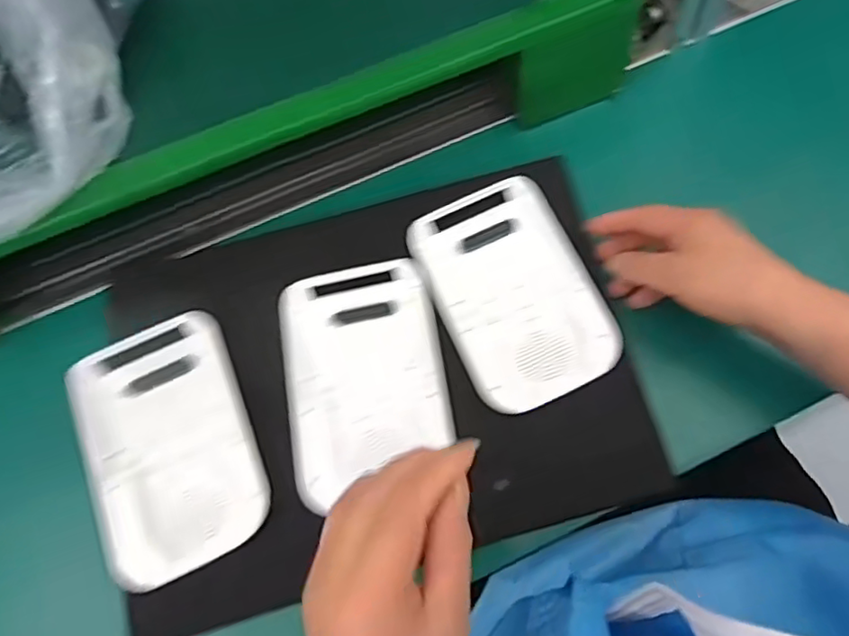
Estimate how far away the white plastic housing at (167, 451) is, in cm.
39.1
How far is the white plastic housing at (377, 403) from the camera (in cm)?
40.5
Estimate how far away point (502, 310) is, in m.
0.412
